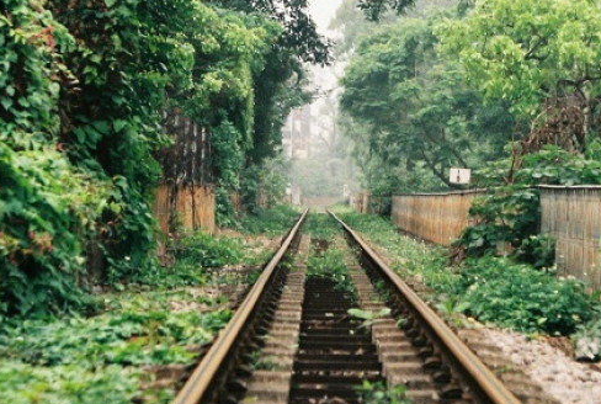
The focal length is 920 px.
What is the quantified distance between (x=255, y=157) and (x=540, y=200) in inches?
994

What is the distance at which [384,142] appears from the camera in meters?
42.8

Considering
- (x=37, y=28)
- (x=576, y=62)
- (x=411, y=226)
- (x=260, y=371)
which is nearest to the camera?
(x=260, y=371)

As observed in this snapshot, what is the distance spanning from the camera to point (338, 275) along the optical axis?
1414 cm

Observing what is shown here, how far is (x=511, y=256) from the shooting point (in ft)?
46.4

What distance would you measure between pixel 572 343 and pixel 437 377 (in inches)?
104

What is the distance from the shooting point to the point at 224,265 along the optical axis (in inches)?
591

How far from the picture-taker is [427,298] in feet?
35.8

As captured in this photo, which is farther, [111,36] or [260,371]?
[111,36]

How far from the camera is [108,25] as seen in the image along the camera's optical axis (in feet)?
32.8

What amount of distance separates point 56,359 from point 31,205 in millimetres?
1647

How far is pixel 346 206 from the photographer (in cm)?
7578

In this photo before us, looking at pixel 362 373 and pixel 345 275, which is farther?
pixel 345 275

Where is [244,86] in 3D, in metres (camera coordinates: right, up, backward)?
(-1.52, 3.16, -25.19)

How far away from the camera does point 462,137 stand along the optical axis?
34.0 metres

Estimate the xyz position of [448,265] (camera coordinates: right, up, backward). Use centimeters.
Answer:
(252, -106, -1564)

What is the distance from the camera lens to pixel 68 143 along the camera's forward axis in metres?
10.2

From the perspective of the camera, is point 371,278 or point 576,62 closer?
point 371,278

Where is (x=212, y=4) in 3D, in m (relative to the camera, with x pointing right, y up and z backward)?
(-2.73, 6.17, -28.61)

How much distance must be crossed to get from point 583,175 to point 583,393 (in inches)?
303

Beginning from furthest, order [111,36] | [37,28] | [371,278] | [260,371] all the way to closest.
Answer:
[371,278]
[111,36]
[37,28]
[260,371]

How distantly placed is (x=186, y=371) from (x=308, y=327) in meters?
3.09

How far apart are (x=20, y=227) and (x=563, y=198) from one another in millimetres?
7461
